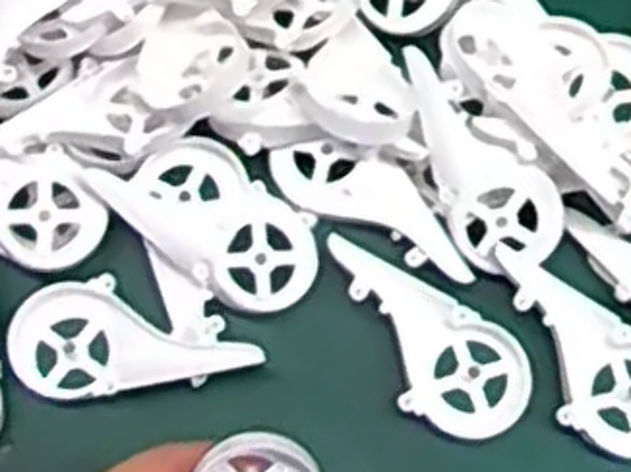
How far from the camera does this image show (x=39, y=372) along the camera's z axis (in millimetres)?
491

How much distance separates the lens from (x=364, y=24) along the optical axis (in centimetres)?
52.4

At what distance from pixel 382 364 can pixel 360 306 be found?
2.3 cm

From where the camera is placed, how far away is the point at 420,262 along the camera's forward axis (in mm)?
502

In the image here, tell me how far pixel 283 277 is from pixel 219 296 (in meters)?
0.026

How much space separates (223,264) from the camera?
1.596ft

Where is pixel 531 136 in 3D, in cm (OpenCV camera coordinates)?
(8.2, -3.8, 48.6)

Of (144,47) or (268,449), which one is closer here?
(268,449)

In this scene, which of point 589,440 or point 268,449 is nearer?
point 268,449

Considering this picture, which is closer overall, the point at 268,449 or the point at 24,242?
the point at 268,449

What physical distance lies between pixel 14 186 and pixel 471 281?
18.1 centimetres

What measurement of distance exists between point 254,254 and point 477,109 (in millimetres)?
102

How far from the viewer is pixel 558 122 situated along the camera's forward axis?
0.500m

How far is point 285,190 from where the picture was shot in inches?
19.91

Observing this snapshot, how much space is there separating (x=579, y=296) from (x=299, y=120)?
0.425 ft

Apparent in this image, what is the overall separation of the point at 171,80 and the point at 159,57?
0.44 inches

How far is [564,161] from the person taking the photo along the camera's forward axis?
49.4cm

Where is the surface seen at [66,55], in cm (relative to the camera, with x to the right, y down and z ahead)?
(-9.8, -7.1, 49.9)

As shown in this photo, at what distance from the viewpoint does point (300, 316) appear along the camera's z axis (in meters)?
0.494

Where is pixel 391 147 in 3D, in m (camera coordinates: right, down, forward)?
(0.030, -0.034, 0.495)
